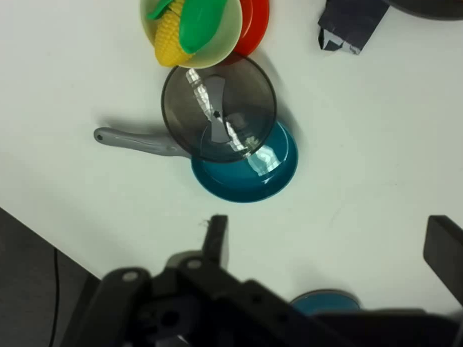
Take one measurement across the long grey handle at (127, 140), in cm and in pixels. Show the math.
Actual span ≈ 8.9 cm
Edge pixels: (94, 136), (180, 147)
Span in pixels = √((180 − 94)² + (147 − 136)²) = 87 px
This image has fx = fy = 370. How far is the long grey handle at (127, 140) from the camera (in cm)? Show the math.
Depth = focal length × actual span / span in pixels = 370 × 8.9 / 87 = 37.9 cm
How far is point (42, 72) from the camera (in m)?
0.355
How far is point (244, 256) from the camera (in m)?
0.526
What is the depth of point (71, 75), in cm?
35.8
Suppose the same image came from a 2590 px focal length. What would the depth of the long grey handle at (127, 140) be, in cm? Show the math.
Depth = focal length × actual span / span in pixels = 2590 × 8.9 / 87 = 265.0 cm
